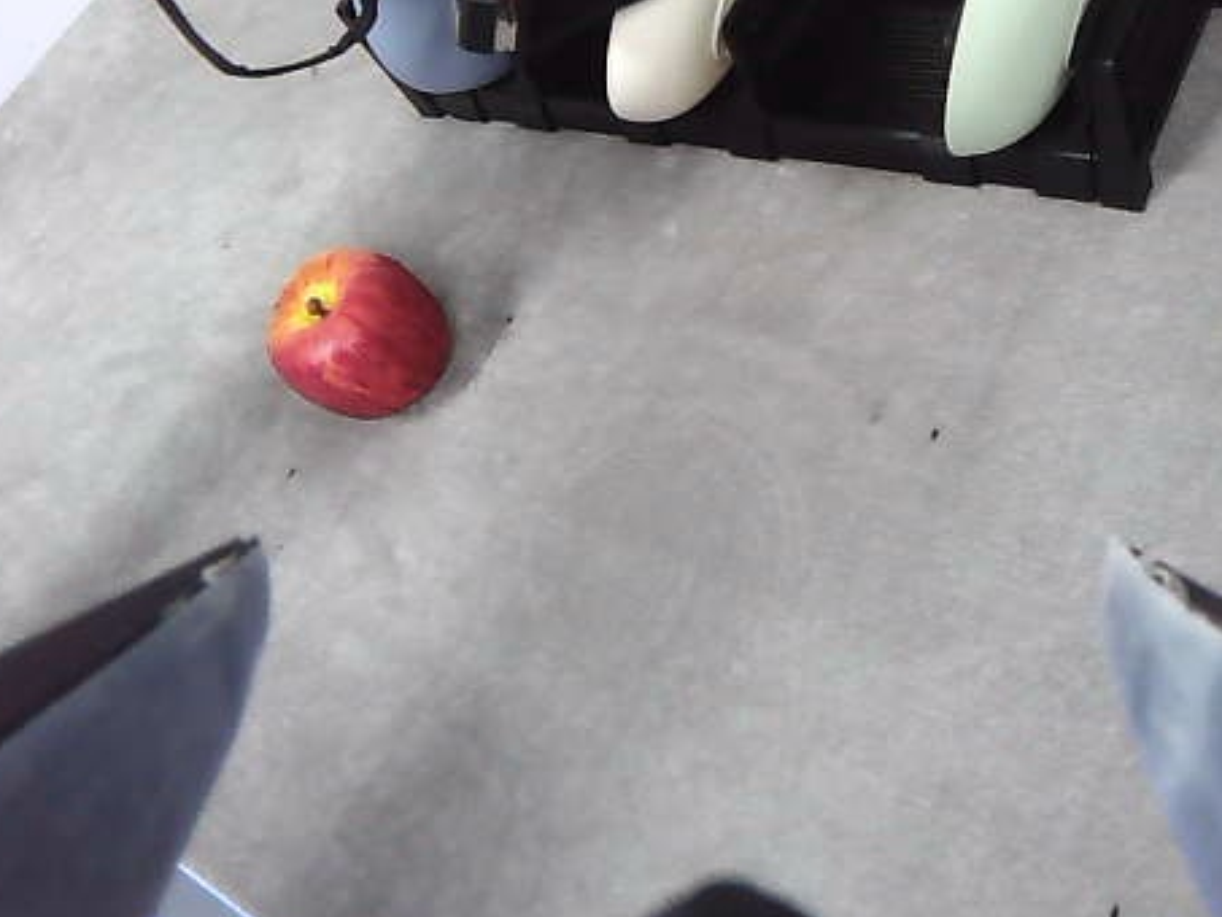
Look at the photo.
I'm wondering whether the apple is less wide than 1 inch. Nope.
